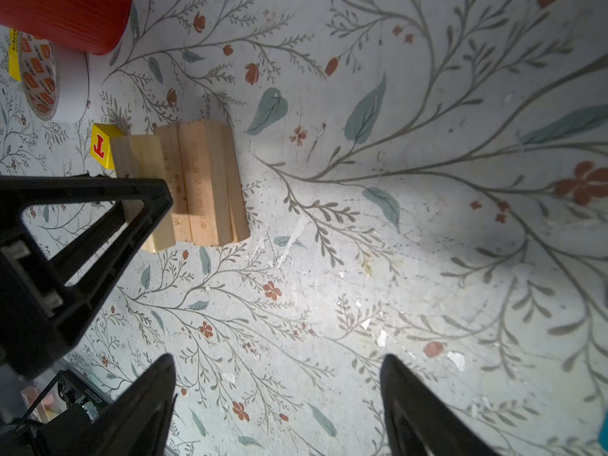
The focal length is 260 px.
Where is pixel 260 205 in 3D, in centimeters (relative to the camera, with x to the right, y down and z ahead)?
(-3.2, -1.5, 17.6)

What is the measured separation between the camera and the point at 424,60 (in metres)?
0.122

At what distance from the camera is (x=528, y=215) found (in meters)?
0.120

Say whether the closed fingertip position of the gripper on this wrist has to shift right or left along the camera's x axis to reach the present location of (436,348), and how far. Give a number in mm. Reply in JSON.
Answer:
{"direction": "right", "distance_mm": 81}

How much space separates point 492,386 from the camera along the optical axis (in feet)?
0.458

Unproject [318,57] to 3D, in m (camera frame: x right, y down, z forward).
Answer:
(0.007, -0.088, 0.140)

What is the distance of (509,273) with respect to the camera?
127 millimetres

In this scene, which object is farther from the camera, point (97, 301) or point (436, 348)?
point (436, 348)

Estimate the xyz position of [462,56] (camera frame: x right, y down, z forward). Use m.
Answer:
(0.067, -0.070, 0.117)

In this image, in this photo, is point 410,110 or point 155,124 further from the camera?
point 155,124

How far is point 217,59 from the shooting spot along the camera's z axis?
0.546 ft

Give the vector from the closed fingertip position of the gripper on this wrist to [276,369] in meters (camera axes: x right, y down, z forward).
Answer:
(-0.012, 0.054, 0.105)

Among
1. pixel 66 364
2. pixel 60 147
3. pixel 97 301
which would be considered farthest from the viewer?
pixel 66 364

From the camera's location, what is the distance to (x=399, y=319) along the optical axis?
0.499ft

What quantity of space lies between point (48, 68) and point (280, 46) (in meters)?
0.300

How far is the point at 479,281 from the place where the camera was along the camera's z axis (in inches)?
5.21

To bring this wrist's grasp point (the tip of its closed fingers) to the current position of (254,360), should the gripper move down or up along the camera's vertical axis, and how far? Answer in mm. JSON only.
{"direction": "down", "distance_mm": 52}

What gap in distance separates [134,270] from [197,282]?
0.313 feet

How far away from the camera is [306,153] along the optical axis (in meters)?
0.155

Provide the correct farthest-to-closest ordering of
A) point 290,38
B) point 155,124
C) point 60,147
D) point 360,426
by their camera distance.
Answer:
point 60,147, point 155,124, point 360,426, point 290,38

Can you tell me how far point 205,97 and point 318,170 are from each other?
100 millimetres

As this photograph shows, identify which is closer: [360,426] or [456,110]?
[456,110]

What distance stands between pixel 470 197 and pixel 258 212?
0.395ft

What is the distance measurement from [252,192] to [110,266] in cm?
9.4

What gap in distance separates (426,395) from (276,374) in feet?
0.493

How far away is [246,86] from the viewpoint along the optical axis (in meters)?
0.161

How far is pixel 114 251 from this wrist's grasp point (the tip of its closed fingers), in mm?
88
